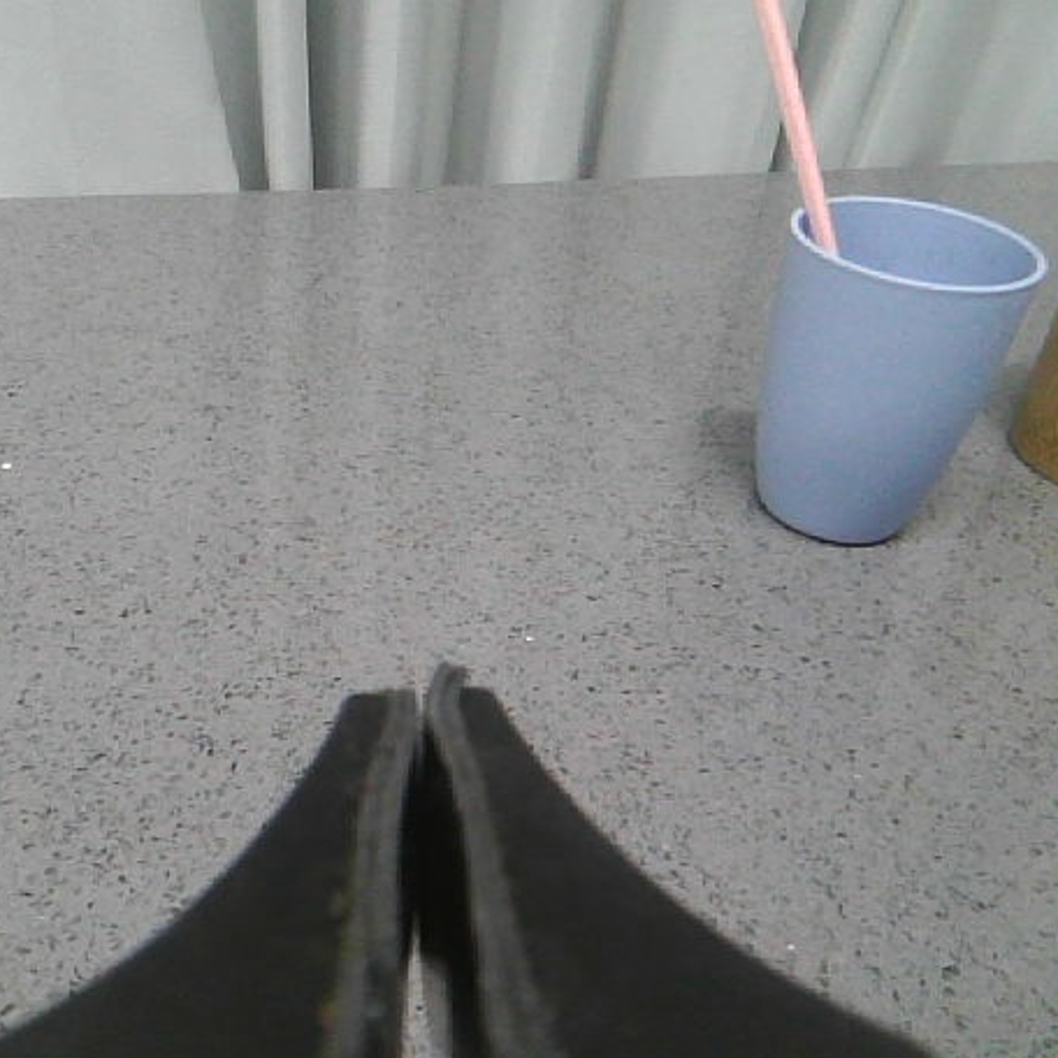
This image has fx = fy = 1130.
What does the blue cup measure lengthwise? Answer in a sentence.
Along its longest axis, the blue cup measures 119 millimeters.
